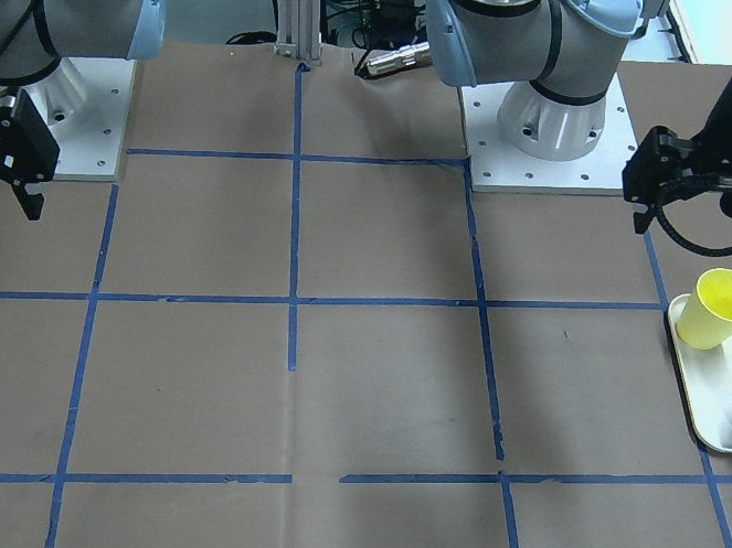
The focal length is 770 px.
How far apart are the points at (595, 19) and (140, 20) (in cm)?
54.5
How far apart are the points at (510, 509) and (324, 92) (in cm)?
68.6
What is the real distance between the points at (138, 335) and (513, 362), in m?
0.459
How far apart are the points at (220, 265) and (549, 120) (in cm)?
49.3
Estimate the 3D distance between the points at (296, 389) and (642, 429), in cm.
40.8
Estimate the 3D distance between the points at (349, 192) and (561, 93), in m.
0.309
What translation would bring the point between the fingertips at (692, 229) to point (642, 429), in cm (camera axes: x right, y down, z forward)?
5.3, 19.0, 25.5
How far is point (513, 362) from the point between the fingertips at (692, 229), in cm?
32.5
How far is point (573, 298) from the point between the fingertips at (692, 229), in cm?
34.5
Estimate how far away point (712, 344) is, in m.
0.949
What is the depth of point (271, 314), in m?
0.955
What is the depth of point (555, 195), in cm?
108.3
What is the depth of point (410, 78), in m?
1.170
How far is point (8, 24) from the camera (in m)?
0.919
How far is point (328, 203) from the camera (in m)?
1.046
